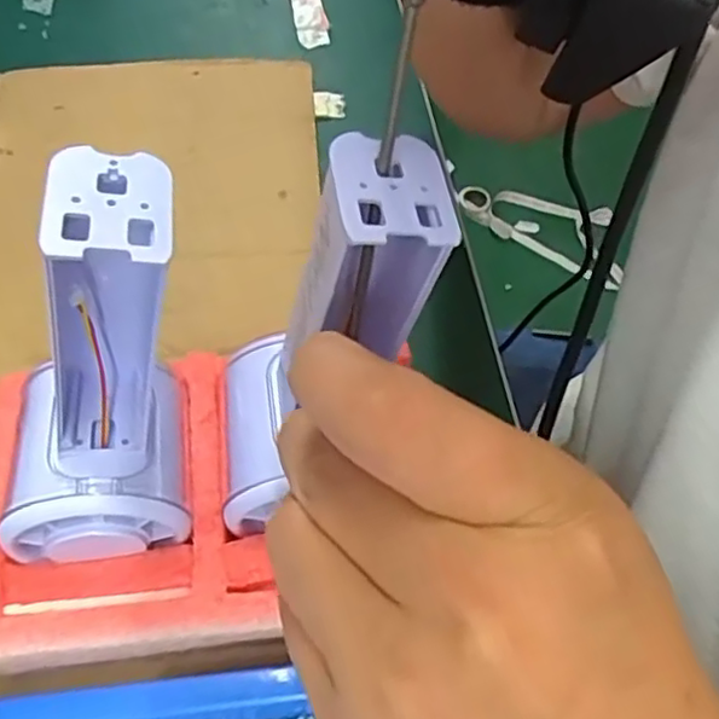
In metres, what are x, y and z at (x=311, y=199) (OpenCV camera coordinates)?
(-0.025, -0.081, 0.366)

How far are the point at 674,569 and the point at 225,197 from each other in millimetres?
266

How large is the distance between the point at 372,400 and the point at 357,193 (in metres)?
0.049

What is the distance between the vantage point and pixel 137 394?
0.768 ft

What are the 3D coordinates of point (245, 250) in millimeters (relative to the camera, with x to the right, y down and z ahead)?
(-54, -53, 348)

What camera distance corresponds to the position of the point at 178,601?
23.3cm

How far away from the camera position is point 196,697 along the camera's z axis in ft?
0.794

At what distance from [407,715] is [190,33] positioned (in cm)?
42.5

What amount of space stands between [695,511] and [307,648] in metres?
0.207

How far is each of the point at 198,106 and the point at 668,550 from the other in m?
0.316

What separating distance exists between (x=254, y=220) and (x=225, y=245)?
0.067ft

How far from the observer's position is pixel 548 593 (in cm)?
13.0

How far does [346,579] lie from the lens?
0.152 m

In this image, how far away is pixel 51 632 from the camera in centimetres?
22.4

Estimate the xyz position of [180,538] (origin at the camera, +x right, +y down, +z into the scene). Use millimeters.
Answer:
(-59, 57, 246)

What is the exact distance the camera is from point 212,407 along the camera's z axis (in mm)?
265

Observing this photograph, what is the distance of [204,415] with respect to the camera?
26.4 cm

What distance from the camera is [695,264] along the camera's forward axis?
11.86 inches
